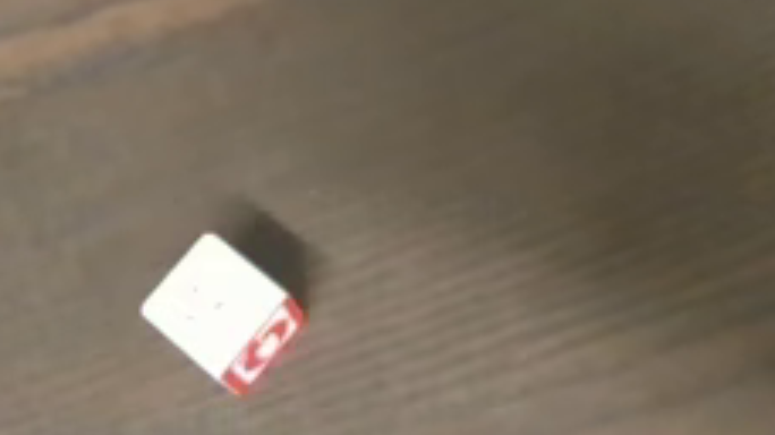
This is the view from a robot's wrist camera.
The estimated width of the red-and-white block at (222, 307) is 1.5 in.
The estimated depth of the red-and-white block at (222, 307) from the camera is 11.9 in.
